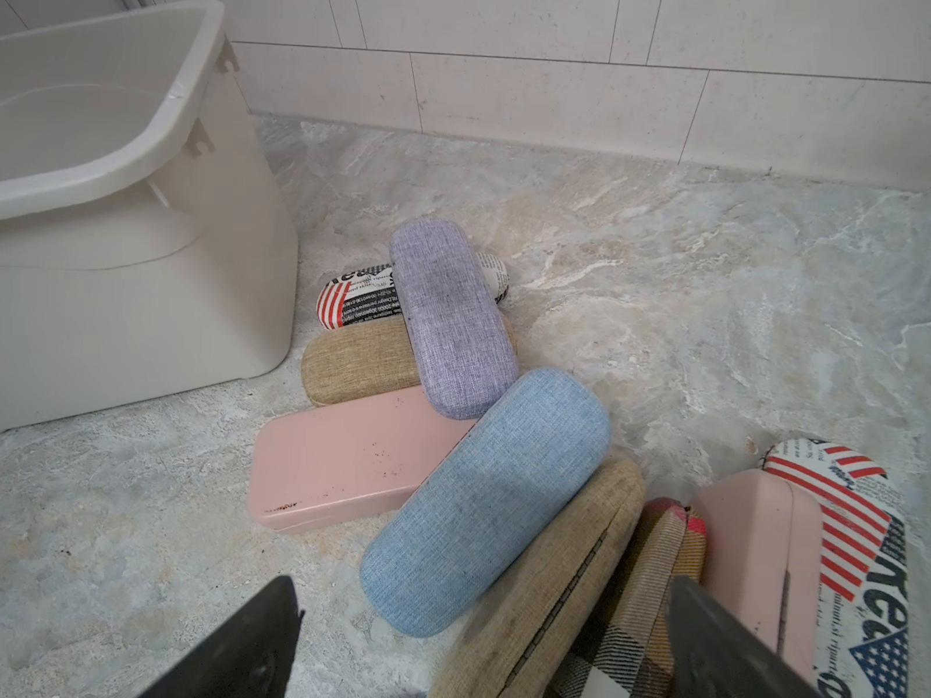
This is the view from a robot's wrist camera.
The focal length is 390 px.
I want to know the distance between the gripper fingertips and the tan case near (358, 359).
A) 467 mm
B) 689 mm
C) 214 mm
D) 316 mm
C
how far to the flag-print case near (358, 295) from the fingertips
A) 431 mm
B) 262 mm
B
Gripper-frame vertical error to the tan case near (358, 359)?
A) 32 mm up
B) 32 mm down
B
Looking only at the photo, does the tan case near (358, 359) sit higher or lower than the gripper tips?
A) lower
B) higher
B
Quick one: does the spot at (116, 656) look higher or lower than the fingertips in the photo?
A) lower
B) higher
A
